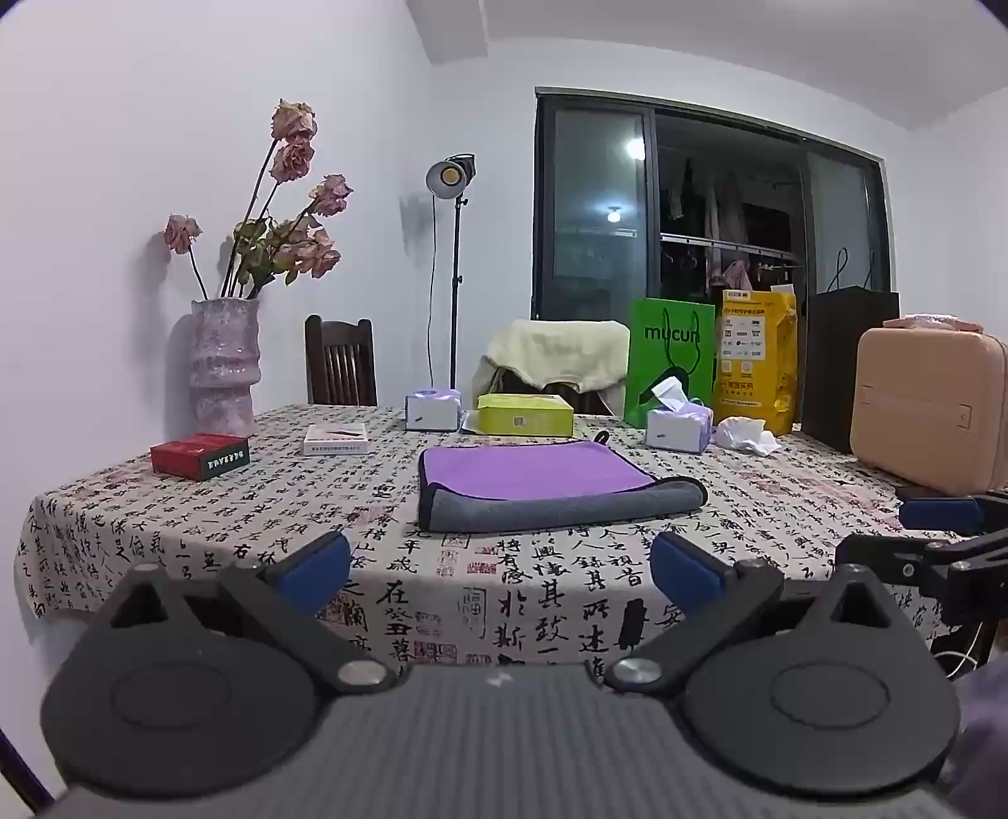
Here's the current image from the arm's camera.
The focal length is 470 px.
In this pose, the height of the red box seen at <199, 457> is 3.6 cm.
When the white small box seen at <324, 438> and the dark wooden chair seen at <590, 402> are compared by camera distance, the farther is the dark wooden chair.
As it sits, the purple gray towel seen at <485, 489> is 3.4 cm tall.
